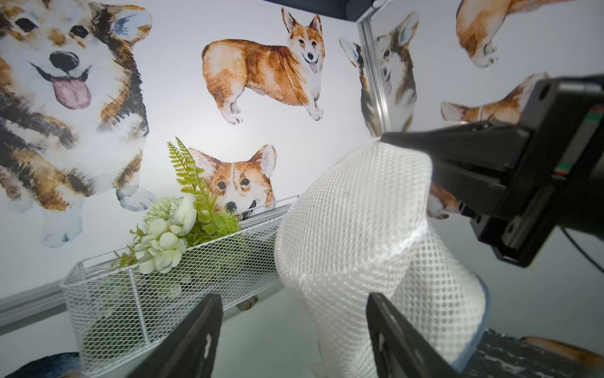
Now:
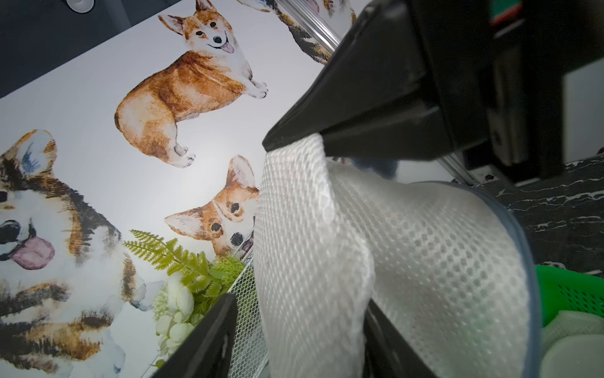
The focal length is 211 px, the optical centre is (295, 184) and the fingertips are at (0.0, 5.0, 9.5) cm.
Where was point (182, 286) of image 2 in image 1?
[193, 208]
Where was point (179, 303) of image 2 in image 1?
[186, 218]
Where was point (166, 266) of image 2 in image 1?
[185, 184]
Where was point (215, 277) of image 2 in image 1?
[214, 221]
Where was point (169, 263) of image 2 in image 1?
[188, 183]
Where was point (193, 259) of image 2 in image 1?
[207, 195]
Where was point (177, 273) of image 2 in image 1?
[192, 196]
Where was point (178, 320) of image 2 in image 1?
[175, 231]
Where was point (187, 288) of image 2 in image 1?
[195, 212]
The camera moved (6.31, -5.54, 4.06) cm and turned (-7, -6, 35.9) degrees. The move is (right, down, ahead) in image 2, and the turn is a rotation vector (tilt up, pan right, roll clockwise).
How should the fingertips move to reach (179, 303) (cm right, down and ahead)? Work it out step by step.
Same point in image 1: (186, 218)
Lens distortion: small
Without the rotation = (186, 218) rotated by (7, 6, -35.9) degrees = (244, 240)
Shift in x = 244 - 179 = 65 px
Pixels from centre = 244 - 295 = -51 px
Depth = (focal length * move right - pixels from centre * move ahead) / shift = (211 * 6.31 - (-51) * 4.06) / 65 = (1331.41 - (-207.06)) / 65 = 1538.47 / 65 = 23.7 cm
Right of the camera: about -13.0 cm
Down from the camera: about 12.4 cm
Offset = (right, down, depth) - fingertips = (-13.0, 12.4, 23.7) - (0.0, 5.0, 9.5) = (-13.0, 7.4, 14.2) cm
If I closed now, would that point be between the fingertips? no
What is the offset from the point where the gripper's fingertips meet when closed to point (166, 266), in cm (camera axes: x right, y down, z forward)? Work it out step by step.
Same point in image 1: (185, 184)
Lens distortion: small
Without the rotation = (185, 184) rotated by (7, 6, -35.9) degrees = (223, 215)
Shift in x = 223 - 166 = 57 px
Pixels from centre = 223 - 295 = -72 px
Depth = (focal length * move right - pixels from centre * move ahead) / shift = (211 * 6.31 - (-72) * 4.06) / 57 = (1331.41 - (-292.32)) / 57 = 1623.73 / 57 = 28.5 cm
Right of the camera: about -17.5 cm
Down from the camera: about 10.3 cm
Offset = (right, down, depth) - fingertips = (-17.5, 10.3, 28.5) - (0.0, 5.0, 9.5) = (-17.5, 5.3, 19.0) cm
If I closed now, would that point be between the fingertips? no
